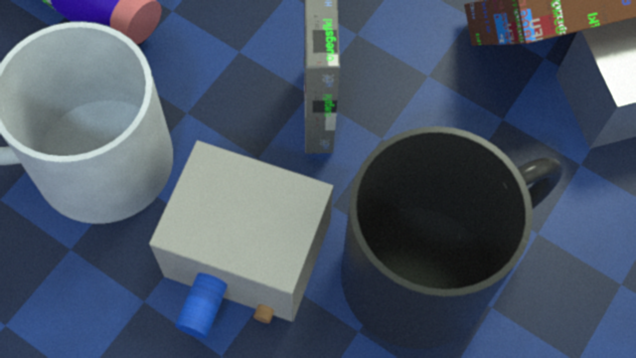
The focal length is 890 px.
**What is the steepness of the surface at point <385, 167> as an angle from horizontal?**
90°

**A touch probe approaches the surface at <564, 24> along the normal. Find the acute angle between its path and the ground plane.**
57°

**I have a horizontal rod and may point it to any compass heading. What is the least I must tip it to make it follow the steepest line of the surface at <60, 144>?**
0°

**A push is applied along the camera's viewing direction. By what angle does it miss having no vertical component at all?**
66°

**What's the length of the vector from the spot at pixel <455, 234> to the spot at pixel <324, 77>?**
12.4 cm

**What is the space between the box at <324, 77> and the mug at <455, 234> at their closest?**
4.5 cm

